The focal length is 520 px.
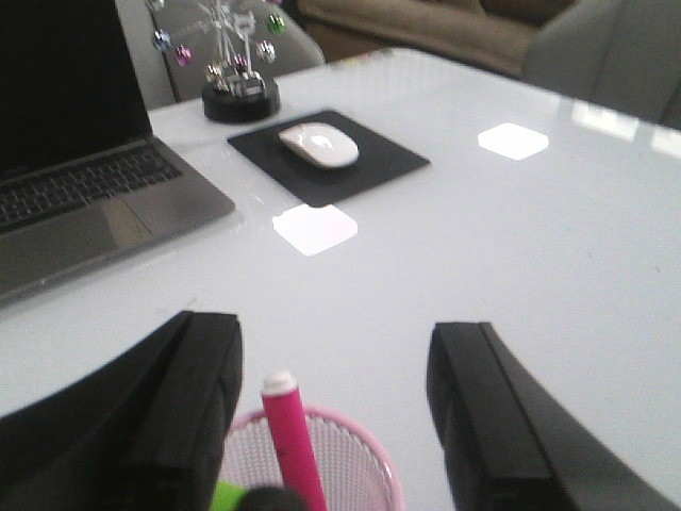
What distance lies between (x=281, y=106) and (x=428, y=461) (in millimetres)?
542

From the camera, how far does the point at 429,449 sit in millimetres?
316

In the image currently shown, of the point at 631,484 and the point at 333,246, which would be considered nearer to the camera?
the point at 631,484

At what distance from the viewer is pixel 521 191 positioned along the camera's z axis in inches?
21.36

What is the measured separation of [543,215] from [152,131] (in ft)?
1.507

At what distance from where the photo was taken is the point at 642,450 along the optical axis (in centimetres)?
31.2

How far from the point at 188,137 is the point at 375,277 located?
34.4 cm

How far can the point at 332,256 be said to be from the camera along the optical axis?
1.515ft

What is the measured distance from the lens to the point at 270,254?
0.464 m

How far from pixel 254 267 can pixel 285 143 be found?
0.208 metres

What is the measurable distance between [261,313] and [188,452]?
334 mm

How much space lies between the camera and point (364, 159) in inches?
23.62

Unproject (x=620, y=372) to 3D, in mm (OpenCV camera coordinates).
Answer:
(190, 95, 358)

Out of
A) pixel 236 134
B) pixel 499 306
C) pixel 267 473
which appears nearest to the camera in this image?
pixel 267 473

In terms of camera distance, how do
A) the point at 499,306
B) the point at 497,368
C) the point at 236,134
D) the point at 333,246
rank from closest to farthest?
the point at 497,368 < the point at 499,306 < the point at 333,246 < the point at 236,134

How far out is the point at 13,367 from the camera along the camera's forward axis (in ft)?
1.209

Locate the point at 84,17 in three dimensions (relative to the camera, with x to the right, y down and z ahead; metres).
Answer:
(-0.271, -0.226, 0.556)

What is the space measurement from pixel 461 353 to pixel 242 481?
171mm

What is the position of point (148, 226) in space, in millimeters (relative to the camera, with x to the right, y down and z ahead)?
(-179, -5, 486)

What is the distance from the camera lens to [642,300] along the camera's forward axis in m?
0.412

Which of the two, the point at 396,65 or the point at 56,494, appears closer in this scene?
the point at 56,494

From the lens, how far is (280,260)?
1.505 ft

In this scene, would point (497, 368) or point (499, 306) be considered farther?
point (499, 306)
